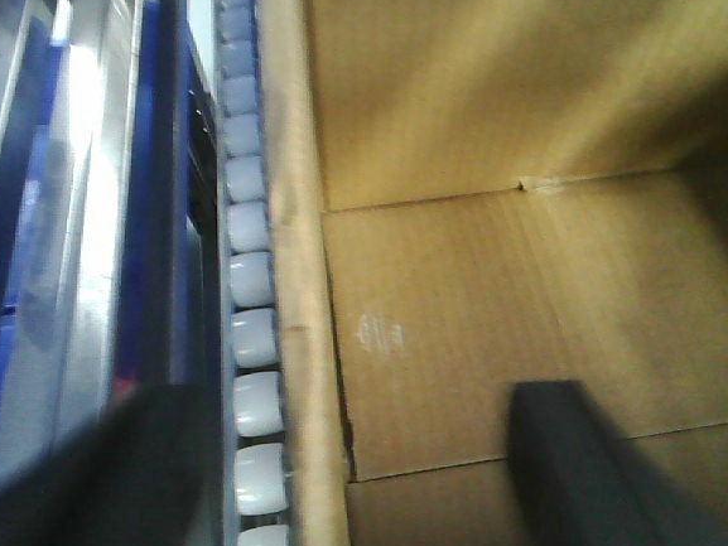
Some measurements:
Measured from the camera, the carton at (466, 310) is 0.317 m away.
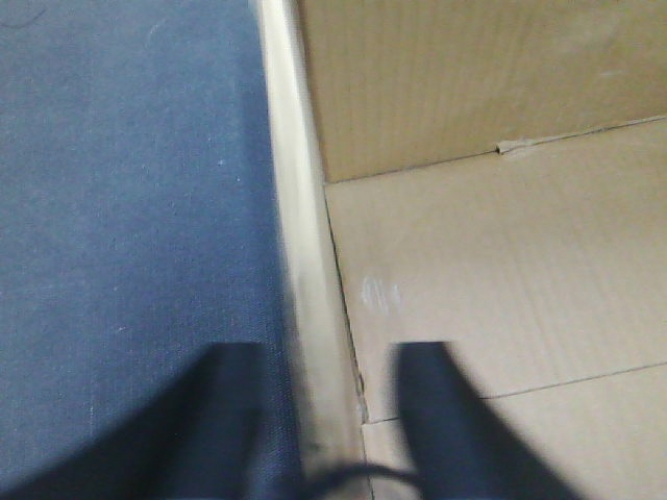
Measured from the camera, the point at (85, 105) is 0.412 m away.
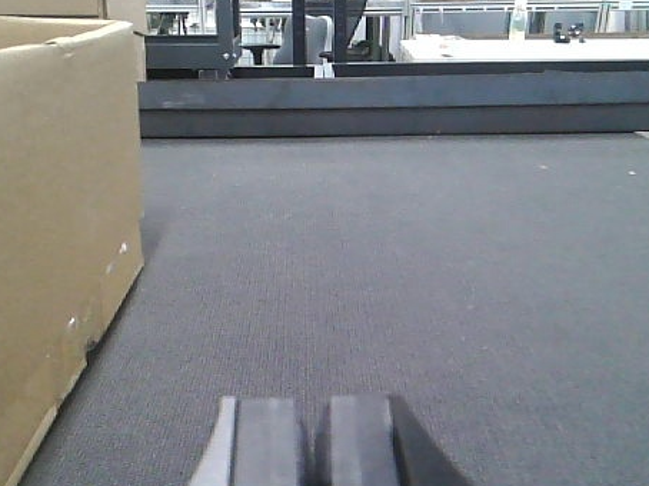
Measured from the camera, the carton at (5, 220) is 0.304 m away.
